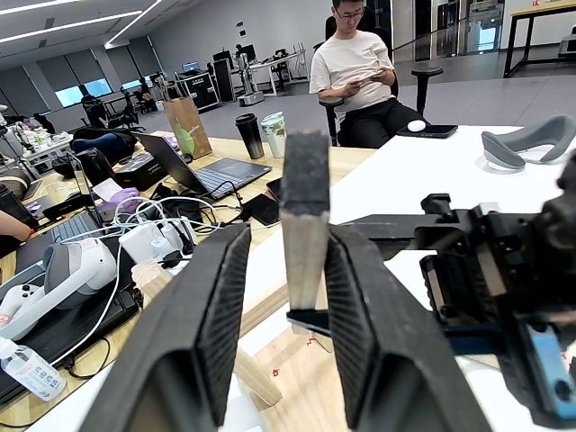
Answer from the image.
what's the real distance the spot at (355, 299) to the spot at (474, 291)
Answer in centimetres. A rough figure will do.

~9 centimetres

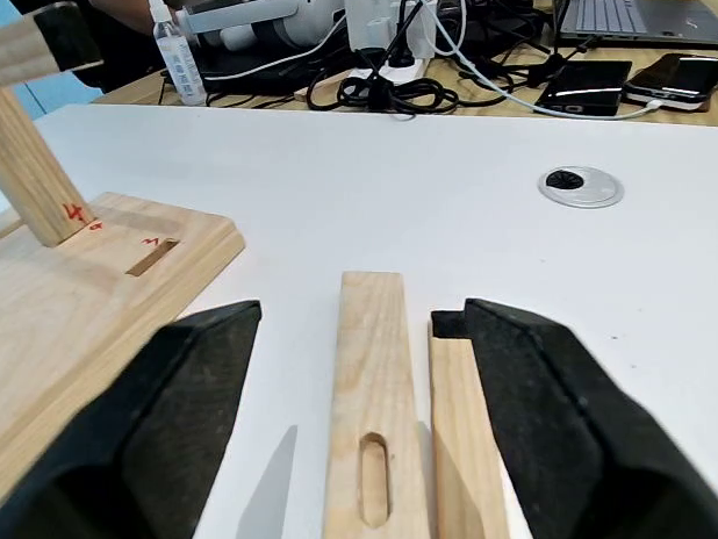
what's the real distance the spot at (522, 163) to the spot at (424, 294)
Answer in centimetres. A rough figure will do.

~17 centimetres

